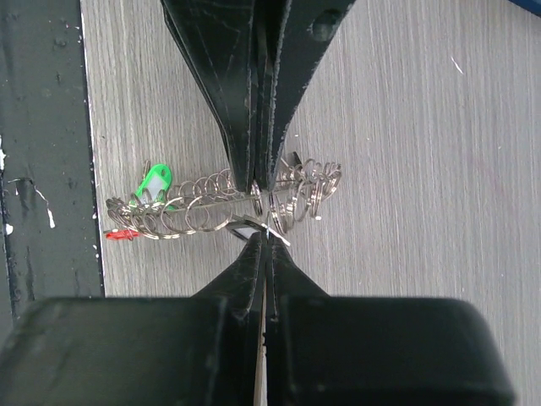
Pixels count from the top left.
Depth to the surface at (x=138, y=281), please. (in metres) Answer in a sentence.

The depth of the surface at (x=138, y=281) is 0.27 metres.

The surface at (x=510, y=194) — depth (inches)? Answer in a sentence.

The camera is separated from the surface at (x=510, y=194) by 16 inches.

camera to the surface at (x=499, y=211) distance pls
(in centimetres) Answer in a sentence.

From where the picture was taken, the surface at (x=499, y=211) is about 39 centimetres away.

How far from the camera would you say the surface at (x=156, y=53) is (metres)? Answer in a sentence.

The distance from the camera to the surface at (x=156, y=53) is 0.27 metres.

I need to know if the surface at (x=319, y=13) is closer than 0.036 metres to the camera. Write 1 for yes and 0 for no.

0

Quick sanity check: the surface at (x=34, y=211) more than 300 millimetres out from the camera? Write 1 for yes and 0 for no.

0

